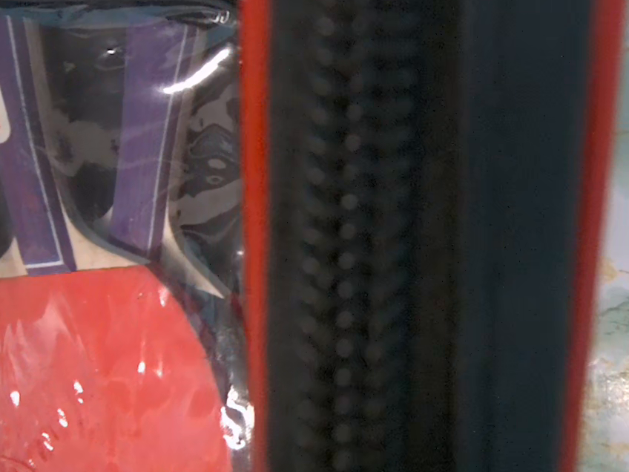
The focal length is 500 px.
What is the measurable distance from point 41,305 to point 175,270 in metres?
0.070

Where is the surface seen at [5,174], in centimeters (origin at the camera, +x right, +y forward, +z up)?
(-12.8, 22.6, 2.5)

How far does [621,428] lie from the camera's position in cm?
18.2

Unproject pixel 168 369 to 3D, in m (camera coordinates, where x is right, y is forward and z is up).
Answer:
(-0.060, 0.223, -0.052)

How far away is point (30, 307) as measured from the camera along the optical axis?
0.239m

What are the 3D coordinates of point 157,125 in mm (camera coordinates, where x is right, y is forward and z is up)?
(-60, 202, 41)

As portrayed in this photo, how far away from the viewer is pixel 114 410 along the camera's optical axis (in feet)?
0.778

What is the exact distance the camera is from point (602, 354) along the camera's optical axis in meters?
0.181

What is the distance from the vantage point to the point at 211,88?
0.631ft

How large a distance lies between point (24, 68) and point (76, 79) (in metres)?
0.024

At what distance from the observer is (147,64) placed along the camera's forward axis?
0.198 meters

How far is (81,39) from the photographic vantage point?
0.204 m

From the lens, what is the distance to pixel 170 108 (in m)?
0.199

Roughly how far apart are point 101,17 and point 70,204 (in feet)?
0.236

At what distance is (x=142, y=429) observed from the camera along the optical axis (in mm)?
234
